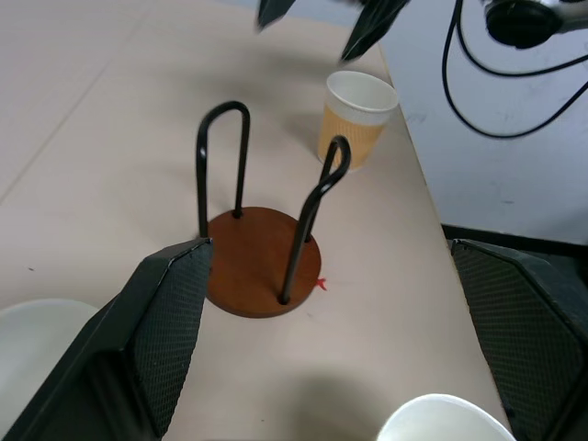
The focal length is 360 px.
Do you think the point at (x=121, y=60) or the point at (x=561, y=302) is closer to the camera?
point at (x=561, y=302)
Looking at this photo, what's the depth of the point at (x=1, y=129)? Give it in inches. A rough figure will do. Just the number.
14
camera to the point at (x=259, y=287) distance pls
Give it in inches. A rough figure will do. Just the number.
11
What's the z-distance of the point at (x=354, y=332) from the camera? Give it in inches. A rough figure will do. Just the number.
11
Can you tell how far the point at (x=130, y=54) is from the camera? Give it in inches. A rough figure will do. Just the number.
19
